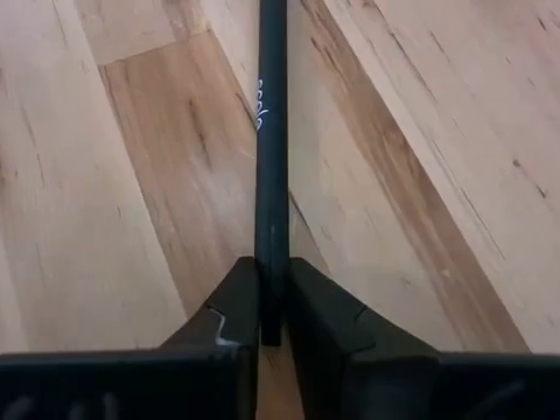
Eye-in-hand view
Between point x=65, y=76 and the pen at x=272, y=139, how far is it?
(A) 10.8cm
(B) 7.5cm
(B) 7.5cm
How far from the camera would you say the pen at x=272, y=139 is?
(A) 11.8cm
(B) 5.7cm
(A) 11.8cm
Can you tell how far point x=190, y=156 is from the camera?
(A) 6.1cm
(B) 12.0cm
(B) 12.0cm
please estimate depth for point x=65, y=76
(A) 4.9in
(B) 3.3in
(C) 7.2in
(A) 4.9in
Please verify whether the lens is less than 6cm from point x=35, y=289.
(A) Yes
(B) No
(B) No
